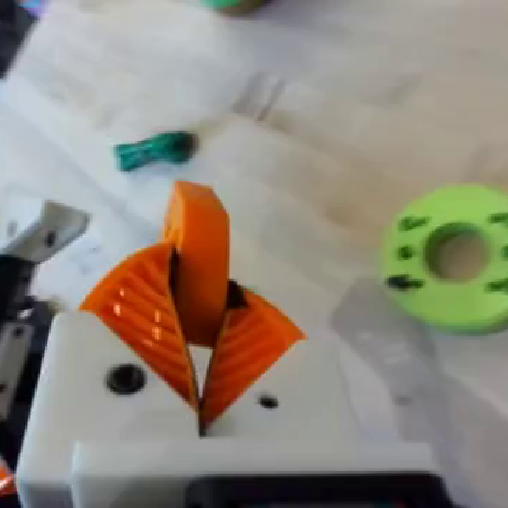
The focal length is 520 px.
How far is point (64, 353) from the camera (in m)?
0.15
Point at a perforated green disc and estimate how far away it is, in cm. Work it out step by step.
Position in the image: (479, 305)
Edges: (464, 185), (464, 332)
Span in pixels = 332 − 185 = 147 px
Physical span ≈ 8.7 cm
Depth = focal length × physical span ÷ span in pixels = 520 × 8.7 ÷ 147 = 30.8 cm
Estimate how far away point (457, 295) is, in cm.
29.0
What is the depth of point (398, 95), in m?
0.38
